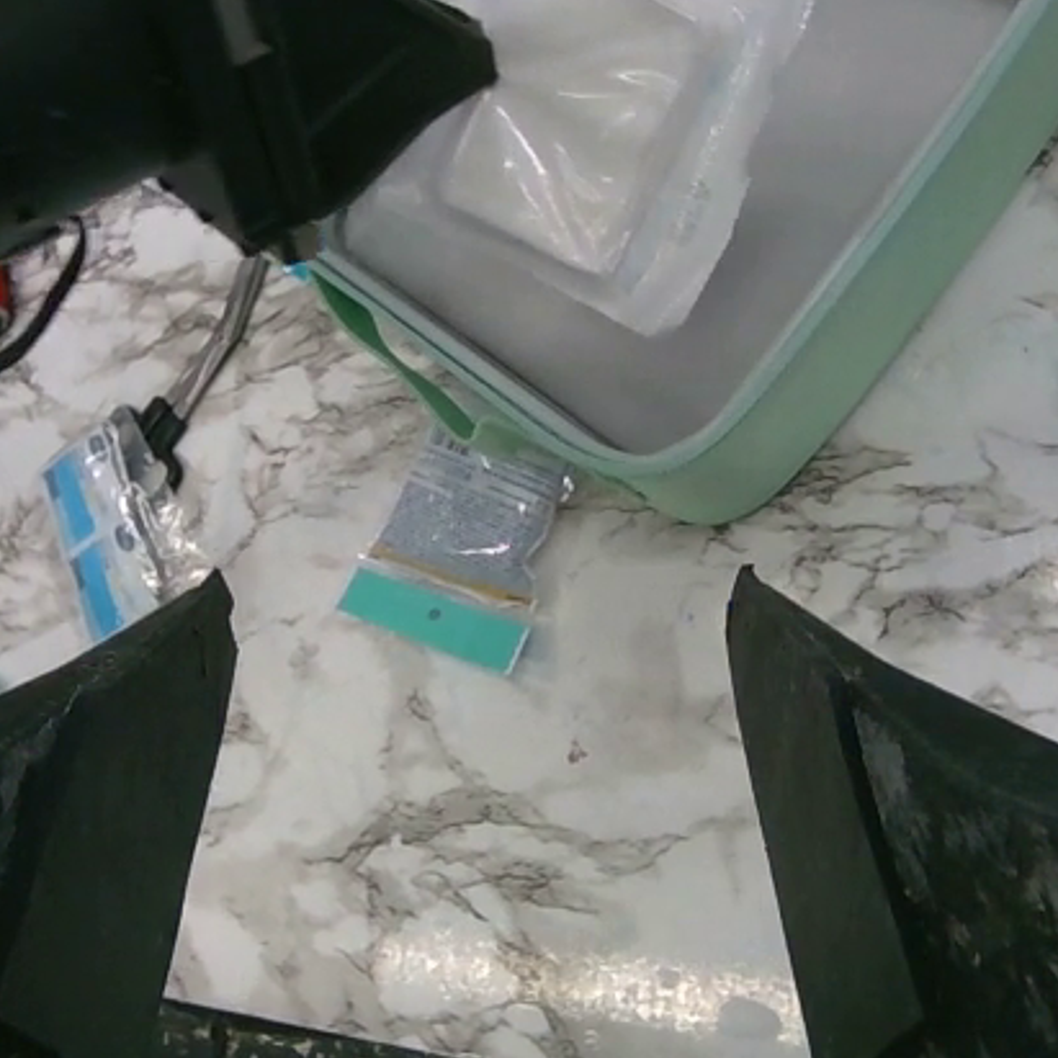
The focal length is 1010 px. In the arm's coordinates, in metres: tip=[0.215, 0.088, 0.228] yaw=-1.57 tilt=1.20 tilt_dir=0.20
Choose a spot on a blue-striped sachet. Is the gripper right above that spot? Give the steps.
Blue-striped sachet: at (101, 521)
Spot straight below the gripper: (798, 693)
Error right in the image ≈ -0.320 m
Error up in the image ≈ 0.093 m
Image right, in the arm's axes = (cos(yaw), sin(yaw)) = (cos(-1.57), sin(-1.57)) = (0.001, -1.000)
Image up, in the arm's axes = (-sin(yaw), cos(yaw)) = (1.000, 0.001)
Move = error right × image right + error up × image up = -0.320 × (0.001, -1.000) + 0.093 × (1.000, 0.001) = (0.093, 0.320) m
Target = tip + move = (0.215, 0.088) + (0.093, 0.320) = (0.308, 0.408) m
Distance to move = √(0.093² + 0.320²) = 0.333 m
Lined up (within 0.02 m)? 0.333 ≥ 0.02, so no
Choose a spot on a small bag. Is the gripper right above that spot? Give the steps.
Small bag: at (444, 572)
Spot straight below the gripper: (798, 693)
Error right in the image ≈ -0.127 m
Error up in the image ≈ 0.050 m
Image right, in the arm's axes = (cos(yaw), sin(yaw)) = (cos(-1.57), sin(-1.57)) = (0.001, -1.000)
Image up, in the arm's axes = (-sin(yaw), cos(yaw)) = (1.000, 0.001)
Move = error right × image right + error up × image up = -0.127 × (0.001, -1.000) + 0.050 × (1.000, 0.001) = (0.050, 0.127) m
Target = tip + move = (0.215, 0.088) + (0.050, 0.127) = (0.265, 0.215) m
Distance to move = √(0.050² + 0.127²) = 0.136 m
Lined up (within 0.02 m)? 0.136 ≥ 0.02, so no
